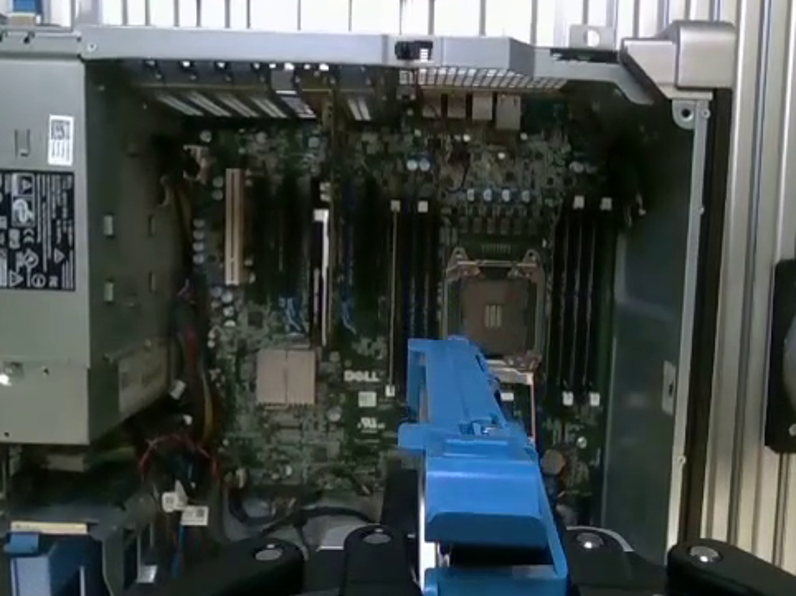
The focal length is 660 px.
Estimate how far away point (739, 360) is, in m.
0.542
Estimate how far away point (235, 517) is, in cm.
53.1
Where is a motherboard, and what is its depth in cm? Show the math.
Pixel: (347, 236)
Opposite edges: (190, 273), (608, 308)
Size in pixels = √((608 - 190)² + (308 - 273)²) = 419 px
Physical size ≈ 32.3 cm
Distance from the camera = focal length × physical size / size in pixels = 660 × 32.3 / 419 = 50.9 cm
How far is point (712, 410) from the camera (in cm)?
54.7
